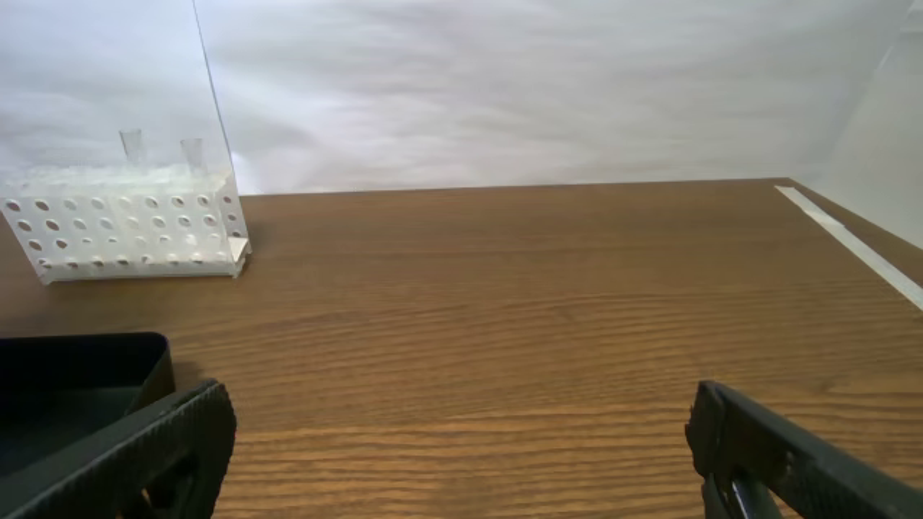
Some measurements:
How far across, left or right, is the black tray located at (78,379) from the jaws? Use centimetres. That's 26.8 centimetres to the left.
What is the depth gap between the gripper fingertips and the black tray located at (78,379), along the approach direction only? Use centimetres. Close to 13.4 centimetres.
